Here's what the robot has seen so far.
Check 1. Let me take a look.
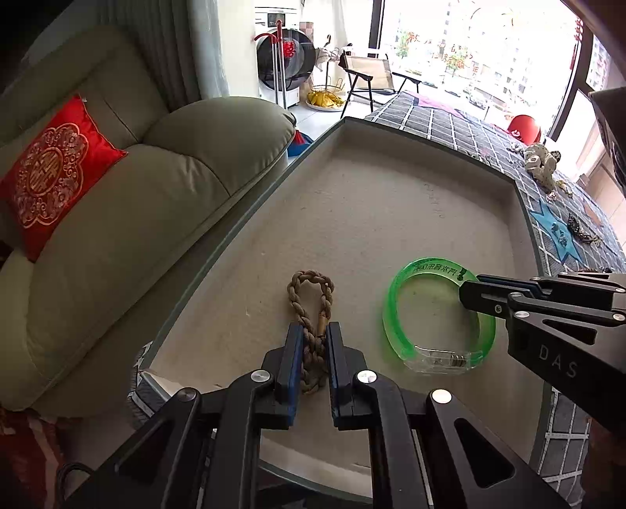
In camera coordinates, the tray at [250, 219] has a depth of 14.0 cm.
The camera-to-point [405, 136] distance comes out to 22.2 cm.
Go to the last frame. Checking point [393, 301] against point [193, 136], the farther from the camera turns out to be point [193, 136].
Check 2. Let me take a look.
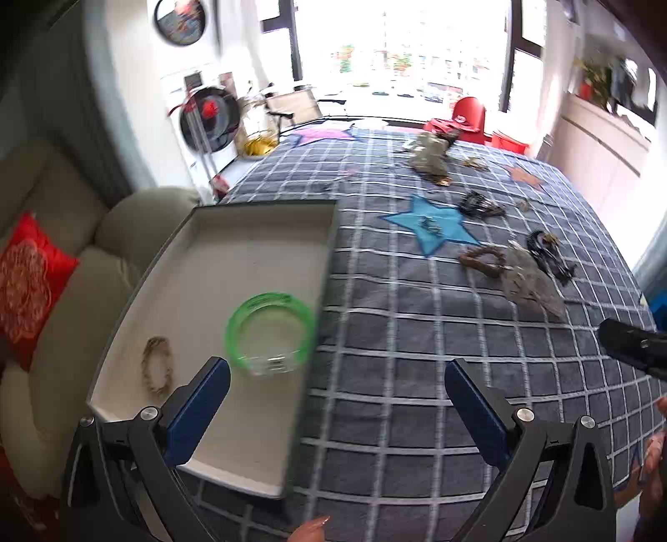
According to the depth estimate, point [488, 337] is 20.5 cm from the camera.
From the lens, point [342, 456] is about 15.5 cm away.
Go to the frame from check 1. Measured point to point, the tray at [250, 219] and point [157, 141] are 62.5 cm apart.
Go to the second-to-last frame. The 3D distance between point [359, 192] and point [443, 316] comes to 12.1 cm.
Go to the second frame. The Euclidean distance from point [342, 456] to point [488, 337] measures 16.2 cm.
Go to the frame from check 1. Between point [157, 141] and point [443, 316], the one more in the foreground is point [443, 316].
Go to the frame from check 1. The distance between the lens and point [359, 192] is 19.7 cm.
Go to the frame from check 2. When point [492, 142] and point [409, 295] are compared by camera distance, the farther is point [492, 142].
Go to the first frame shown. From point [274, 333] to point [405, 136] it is 23.4 cm.
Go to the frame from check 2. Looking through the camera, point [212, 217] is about 31.8 cm away.
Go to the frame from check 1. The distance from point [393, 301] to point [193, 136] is 50.9 cm.
